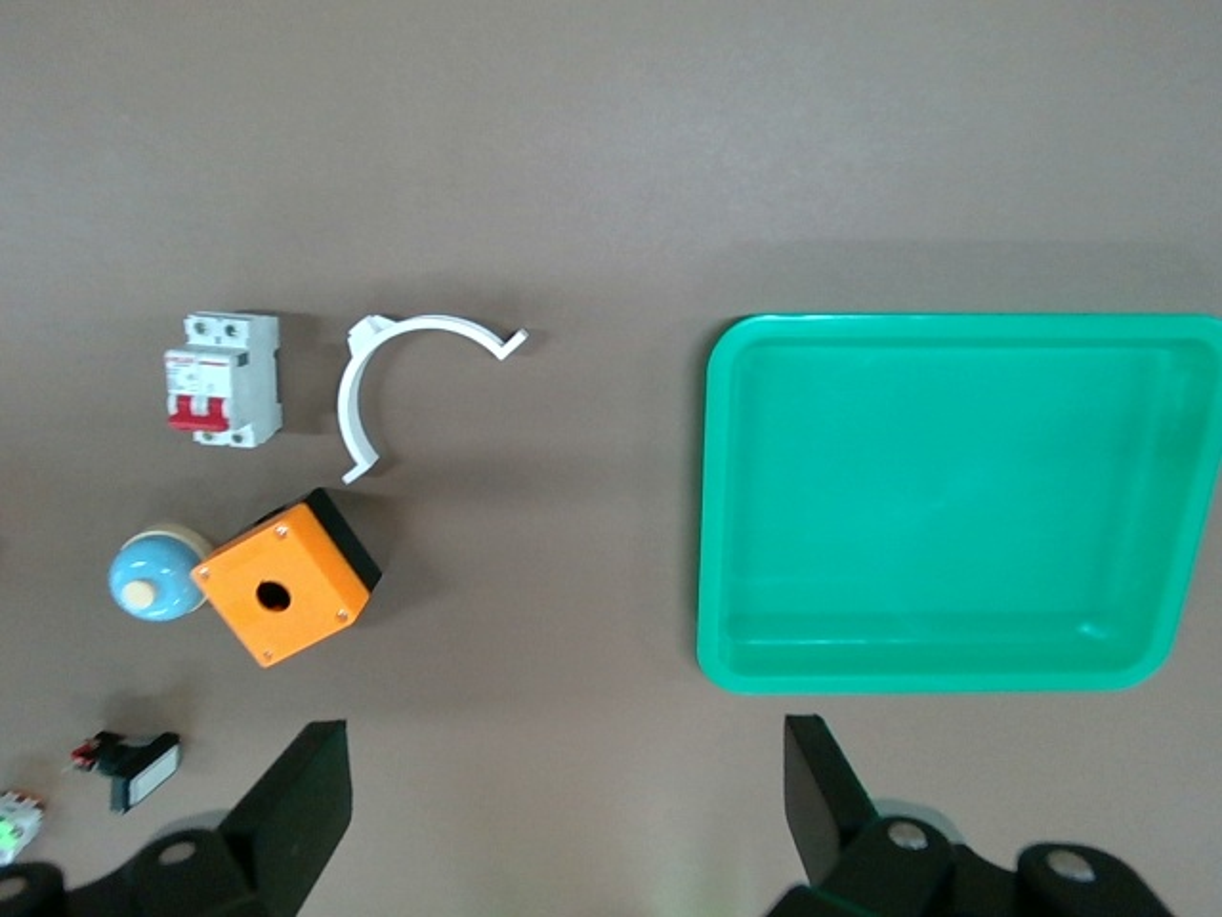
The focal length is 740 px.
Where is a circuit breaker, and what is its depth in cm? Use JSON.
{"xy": [222, 402], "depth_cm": 41.4}
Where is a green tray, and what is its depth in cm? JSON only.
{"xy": [957, 501], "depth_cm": 50.3}
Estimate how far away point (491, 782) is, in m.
0.573
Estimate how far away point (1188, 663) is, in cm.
54.5
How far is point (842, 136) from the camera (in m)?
0.432
